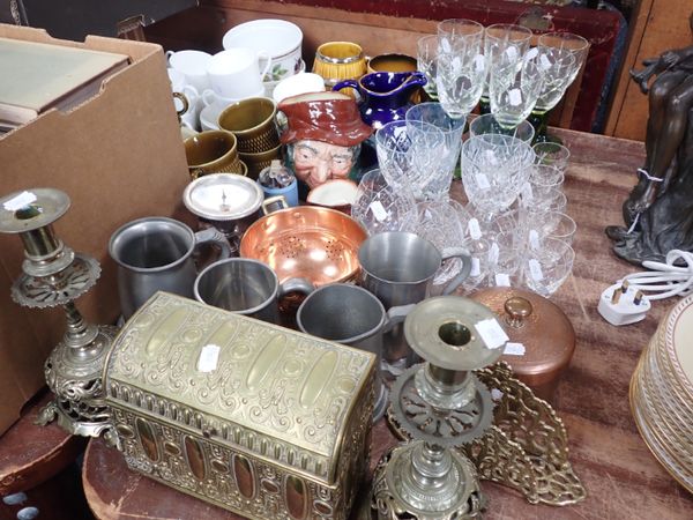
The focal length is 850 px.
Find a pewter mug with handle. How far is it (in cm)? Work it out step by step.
Position in the image: (404, 277)
Opposite edges: (390, 372), (412, 234)
Size in the image = √((412 − 390)² + (372 − 234)²) = 140 px
Real size ≈ 15.2 cm
Depth = focal length × real size ÷ size in the image = 850 × 15.2 ÷ 140 = 92.3 cm
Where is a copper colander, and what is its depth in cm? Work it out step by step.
Position in the image: (306, 244)
Opposite edges: (243, 238), (357, 249)
Size in the image = √((357 − 243)² + (249 − 238)²) = 115 px
Real size ≈ 13.7 cm
Depth = focal length × real size ÷ size in the image = 850 × 13.7 ÷ 115 = 101.3 cm
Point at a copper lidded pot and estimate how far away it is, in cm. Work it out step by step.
Position in the image: (533, 336)
Opposite edges: (504, 287), (557, 386)
Size in the image = √((557 − 504)² + (386 − 287)²) = 112 px
Real size ≈ 11.2 cm
Depth = focal length × real size ÷ size in the image = 850 × 11.2 ÷ 112 = 85.0 cm
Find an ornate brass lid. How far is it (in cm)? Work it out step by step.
Position in the image: (238, 378)
Opposite edges: (113, 343), (351, 408)
Size in the image = √((351 − 113)² + (408 − 343)²) = 247 px
Real size ≈ 21.4 cm
Depth = focal length × real size ÷ size in the image = 850 × 21.4 ÷ 247 = 73.6 cm
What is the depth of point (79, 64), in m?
0.906
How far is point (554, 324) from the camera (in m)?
0.860
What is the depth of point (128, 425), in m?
0.776
